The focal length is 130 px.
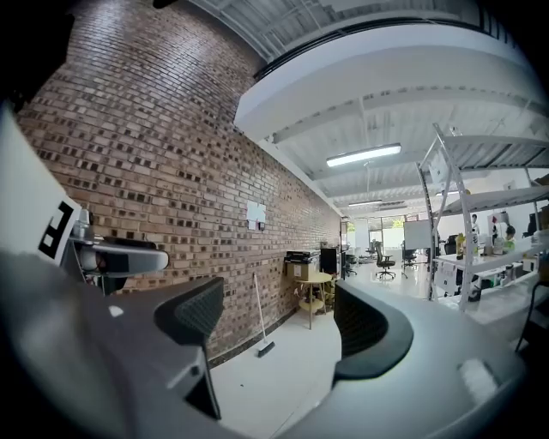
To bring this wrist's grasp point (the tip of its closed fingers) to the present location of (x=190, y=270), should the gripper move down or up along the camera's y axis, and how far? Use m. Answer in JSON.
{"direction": "down", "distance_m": 0.337}

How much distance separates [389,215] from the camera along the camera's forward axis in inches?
140.57

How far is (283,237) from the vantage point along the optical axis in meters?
1.851

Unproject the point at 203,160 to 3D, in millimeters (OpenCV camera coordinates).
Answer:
(-613, -497, 987)

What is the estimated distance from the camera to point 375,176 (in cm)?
280.2

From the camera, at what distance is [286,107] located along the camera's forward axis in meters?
1.050

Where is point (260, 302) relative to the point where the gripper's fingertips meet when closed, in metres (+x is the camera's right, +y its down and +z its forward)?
(-0.164, 0.927, 1.258)

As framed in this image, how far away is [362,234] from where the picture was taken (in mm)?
3860

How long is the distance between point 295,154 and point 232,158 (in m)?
1.541

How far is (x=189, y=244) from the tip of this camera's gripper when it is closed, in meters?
0.994

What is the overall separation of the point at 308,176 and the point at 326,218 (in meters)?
1.424

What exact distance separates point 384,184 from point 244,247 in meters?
4.159

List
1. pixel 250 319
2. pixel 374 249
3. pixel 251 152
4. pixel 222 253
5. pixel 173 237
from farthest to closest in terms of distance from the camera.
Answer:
1. pixel 374 249
2. pixel 251 152
3. pixel 250 319
4. pixel 222 253
5. pixel 173 237

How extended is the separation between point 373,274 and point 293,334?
374.2cm

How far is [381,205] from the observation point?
12.410 ft

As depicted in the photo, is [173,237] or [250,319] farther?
[250,319]

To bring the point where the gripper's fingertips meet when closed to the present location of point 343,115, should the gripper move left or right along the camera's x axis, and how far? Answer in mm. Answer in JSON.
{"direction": "right", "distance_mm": 848}

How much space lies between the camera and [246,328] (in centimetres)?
115.3

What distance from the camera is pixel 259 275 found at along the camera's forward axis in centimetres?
140.5

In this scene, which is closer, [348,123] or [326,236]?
[348,123]

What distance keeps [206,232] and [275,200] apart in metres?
1.041

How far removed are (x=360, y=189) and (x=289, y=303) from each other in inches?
145.59

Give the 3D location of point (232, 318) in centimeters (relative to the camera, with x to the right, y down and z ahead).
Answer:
(-40.9, 97.5, 105.2)

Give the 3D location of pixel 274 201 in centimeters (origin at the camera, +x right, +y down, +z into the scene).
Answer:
(-0.1, -23.6, 175.1)

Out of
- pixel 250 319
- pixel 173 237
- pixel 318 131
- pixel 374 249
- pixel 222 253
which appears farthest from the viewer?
pixel 374 249

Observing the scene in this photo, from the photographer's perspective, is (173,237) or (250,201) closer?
(173,237)

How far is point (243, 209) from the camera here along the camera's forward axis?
4.294ft
